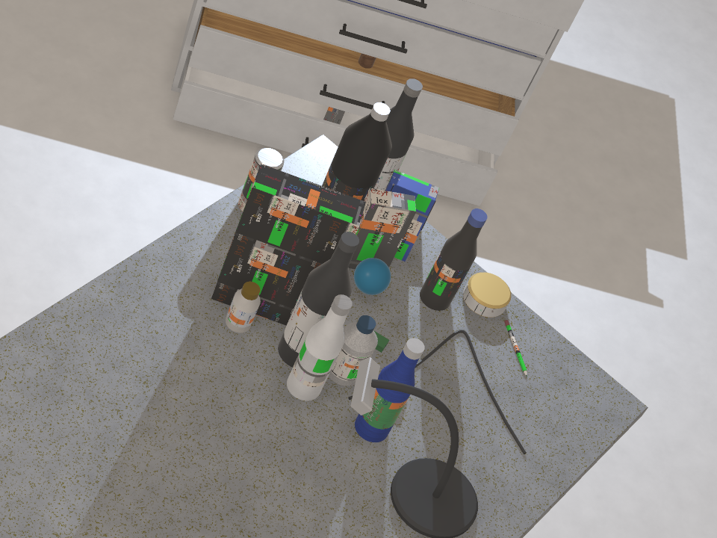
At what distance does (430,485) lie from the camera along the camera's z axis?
263.3cm

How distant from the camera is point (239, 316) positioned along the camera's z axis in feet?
8.891

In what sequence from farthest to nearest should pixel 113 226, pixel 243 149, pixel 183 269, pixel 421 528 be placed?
1. pixel 243 149
2. pixel 113 226
3. pixel 183 269
4. pixel 421 528

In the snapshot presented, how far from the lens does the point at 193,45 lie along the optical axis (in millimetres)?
3897

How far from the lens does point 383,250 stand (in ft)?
9.454

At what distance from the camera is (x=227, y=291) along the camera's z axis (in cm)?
274.8

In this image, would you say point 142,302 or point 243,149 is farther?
point 243,149

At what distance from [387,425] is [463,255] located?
1.159 ft

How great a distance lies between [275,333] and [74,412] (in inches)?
15.70

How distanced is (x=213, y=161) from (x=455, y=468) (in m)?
1.445

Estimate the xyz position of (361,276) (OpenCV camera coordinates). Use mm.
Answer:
(6, 14, 2846)

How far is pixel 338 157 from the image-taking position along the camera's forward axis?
2812 mm

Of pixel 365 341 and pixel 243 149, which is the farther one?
pixel 243 149

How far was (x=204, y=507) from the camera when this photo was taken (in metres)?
2.496

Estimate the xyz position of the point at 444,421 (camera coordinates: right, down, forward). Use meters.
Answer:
(0.148, 0.262, 2.752)

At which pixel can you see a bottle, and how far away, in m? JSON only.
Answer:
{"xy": [452, 264], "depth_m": 2.821}

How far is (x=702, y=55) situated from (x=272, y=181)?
2.537 m

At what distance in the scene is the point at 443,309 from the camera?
2.917 meters
